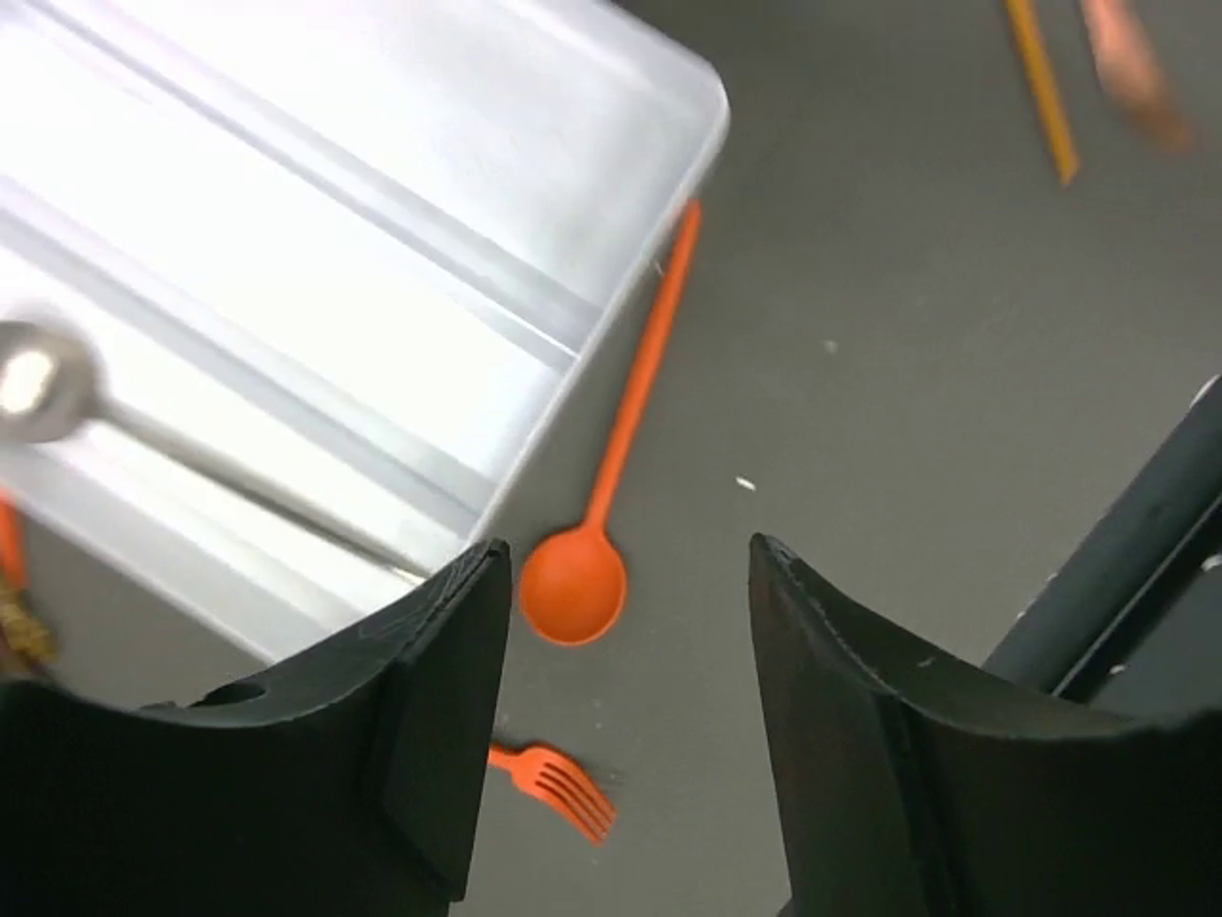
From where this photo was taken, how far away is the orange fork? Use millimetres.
316 mm
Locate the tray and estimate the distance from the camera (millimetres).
(x=344, y=287), 299 mm
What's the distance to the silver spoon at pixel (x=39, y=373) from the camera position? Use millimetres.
291 mm
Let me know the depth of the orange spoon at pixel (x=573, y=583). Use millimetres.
302 mm
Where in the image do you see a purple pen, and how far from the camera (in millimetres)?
No purple pen in view, so I can't say.
